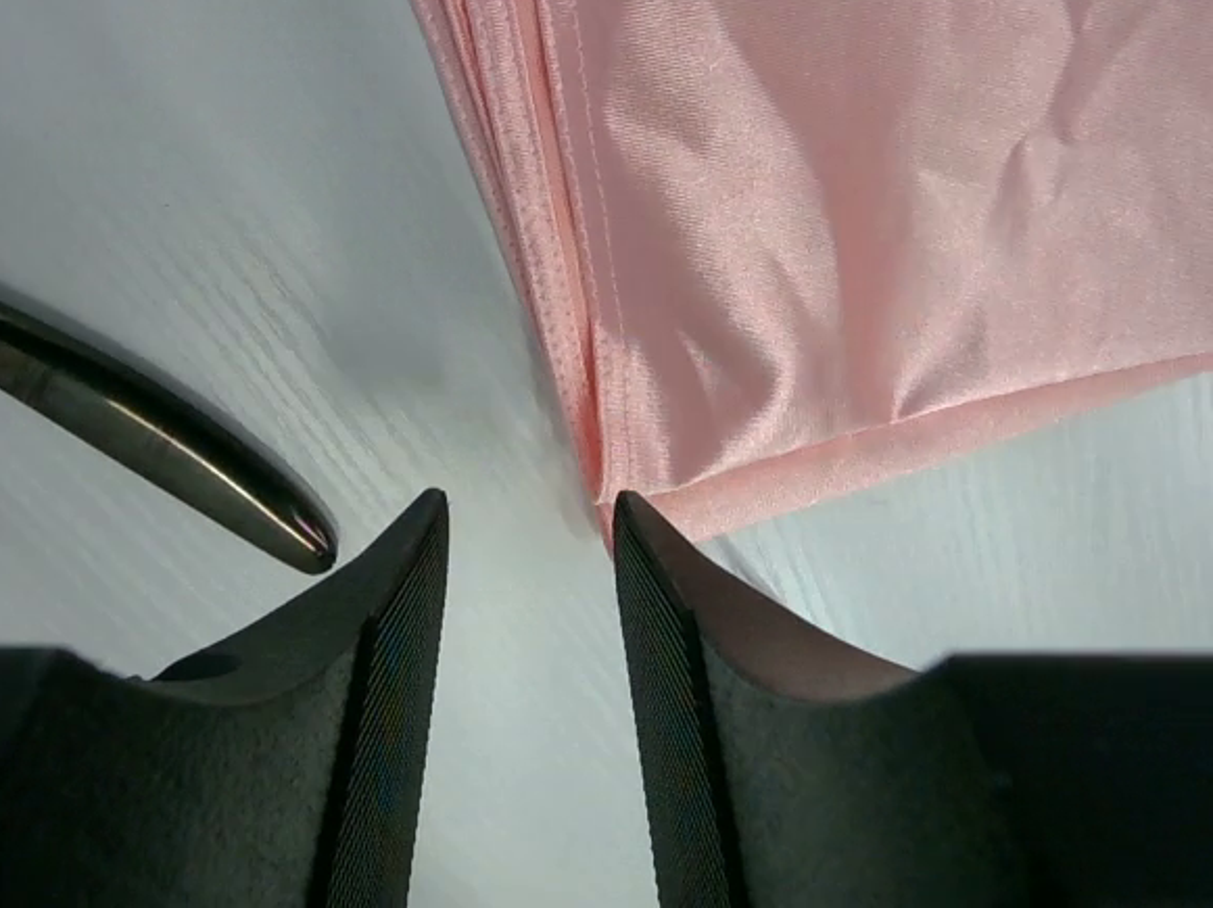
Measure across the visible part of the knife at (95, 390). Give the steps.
Physical span ≈ 1.7 cm
Edges: (68, 430), (118, 358)
Apparent span = √((118 − 68)² + (430 − 358)²) = 88 px
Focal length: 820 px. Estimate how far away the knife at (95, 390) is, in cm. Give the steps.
Distance = focal length × physical span / apparent span = 820 × 1.7 / 88 = 15.8 cm
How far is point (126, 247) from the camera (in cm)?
14.7
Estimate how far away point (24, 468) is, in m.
0.162
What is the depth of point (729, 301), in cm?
17.2
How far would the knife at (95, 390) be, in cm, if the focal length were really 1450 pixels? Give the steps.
Distance = focal length × physical span / apparent span = 1450 × 1.7 / 88 = 28.0 cm
